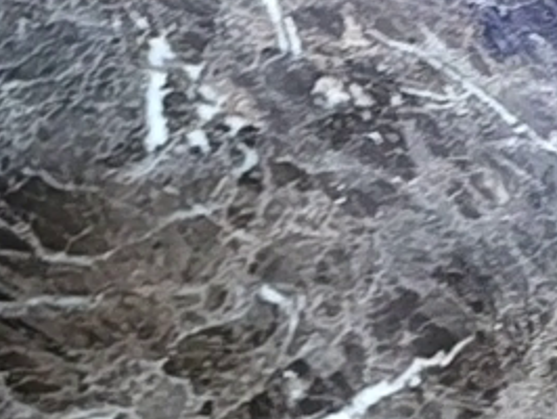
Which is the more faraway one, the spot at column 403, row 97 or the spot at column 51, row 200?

spot at column 403, row 97

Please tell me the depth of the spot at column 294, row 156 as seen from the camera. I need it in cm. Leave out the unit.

22.3

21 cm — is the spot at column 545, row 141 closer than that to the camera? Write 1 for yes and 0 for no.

0

